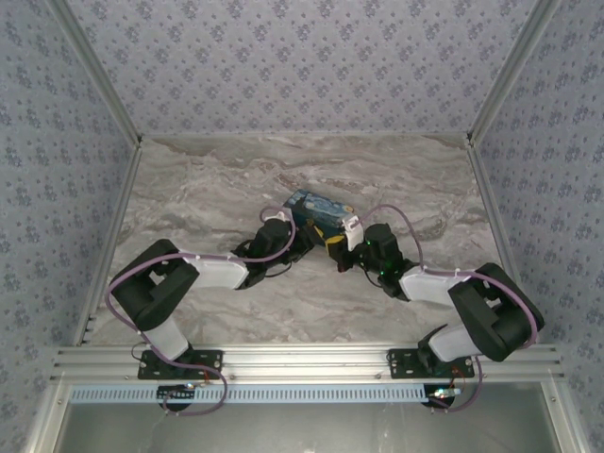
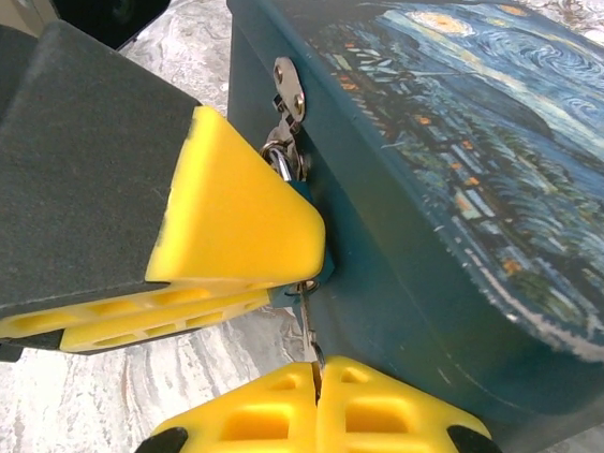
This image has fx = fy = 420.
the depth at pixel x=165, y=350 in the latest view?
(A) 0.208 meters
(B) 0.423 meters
(A)
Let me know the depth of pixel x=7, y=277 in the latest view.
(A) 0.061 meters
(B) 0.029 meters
(A)
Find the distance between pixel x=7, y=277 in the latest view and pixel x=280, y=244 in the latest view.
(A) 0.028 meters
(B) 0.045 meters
(B)
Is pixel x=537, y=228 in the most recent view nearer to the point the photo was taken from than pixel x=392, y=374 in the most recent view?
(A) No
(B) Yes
(B)
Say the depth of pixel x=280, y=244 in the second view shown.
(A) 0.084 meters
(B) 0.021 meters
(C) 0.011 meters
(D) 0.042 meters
(A)
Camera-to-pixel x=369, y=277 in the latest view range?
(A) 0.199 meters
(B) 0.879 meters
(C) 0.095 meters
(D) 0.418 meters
(C)
